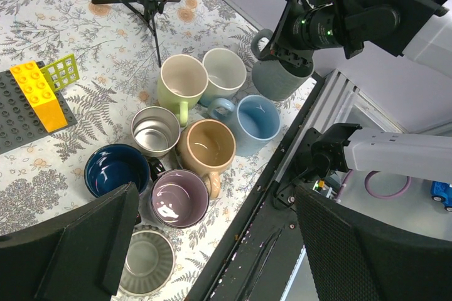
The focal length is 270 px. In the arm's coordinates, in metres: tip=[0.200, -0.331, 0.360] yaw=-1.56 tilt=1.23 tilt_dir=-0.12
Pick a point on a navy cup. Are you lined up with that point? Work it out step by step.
Navy cup: at (116, 170)
Spot straight below the gripper: (151, 225)
Gap right in the image ≈ -0.061 m
Gap up in the image ≈ 0.092 m
Image right, in the arm's axes = (cos(yaw), sin(yaw)) = (cos(-1.56), sin(-1.56)) = (0.011, -1.000)
Image up, in the arm's axes = (-sin(yaw), cos(yaw)) = (1.000, 0.011)
Move = gap right · image right + gap up · image up = -0.061 · (0.011, -1.000) + 0.092 · (1.000, 0.011) = (0.091, 0.062) m
Target = tip + move = (0.200, -0.331) + (0.091, 0.062) = (0.291, -0.269) m
Length of the move = √(0.091² + 0.062²) = 0.110 m
Lined up (within 0.02 m)? 0.110 ≥ 0.02, so no
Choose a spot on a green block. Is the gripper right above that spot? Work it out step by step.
Green block: at (60, 70)
Spot straight below the gripper: (151, 225)
Gap right in the image ≈ -0.160 m
Gap up in the image ≈ 0.229 m
Image right, in the arm's axes = (cos(yaw), sin(yaw)) = (cos(-1.56), sin(-1.56)) = (0.011, -1.000)
Image up, in the arm's axes = (-sin(yaw), cos(yaw)) = (1.000, 0.011)
Move = gap right · image right + gap up · image up = -0.160 · (0.011, -1.000) + 0.229 · (1.000, 0.011) = (0.227, 0.163) m
Target = tip + move = (0.200, -0.331) + (0.227, 0.163) = (0.427, -0.168) m
Length of the move = √(0.227² + 0.163²) = 0.279 m
Lined up (within 0.02 m)? 0.279 ≥ 0.02, so no
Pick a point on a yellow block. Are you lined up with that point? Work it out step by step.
Yellow block: at (39, 94)
Spot straight below the gripper: (151, 225)
Gap right in the image ≈ -0.167 m
Gap up in the image ≈ 0.161 m
Image right, in the arm's axes = (cos(yaw), sin(yaw)) = (cos(-1.56), sin(-1.56)) = (0.011, -1.000)
Image up, in the arm's axes = (-sin(yaw), cos(yaw)) = (1.000, 0.011)
Move = gap right · image right + gap up · image up = -0.167 · (0.011, -1.000) + 0.161 · (1.000, 0.011) = (0.159, 0.169) m
Target = tip + move = (0.200, -0.331) + (0.159, 0.169) = (0.359, -0.162) m
Length of the move = √(0.159² + 0.169²) = 0.232 m
Lined up (within 0.02 m)? 0.232 ≥ 0.02, so no
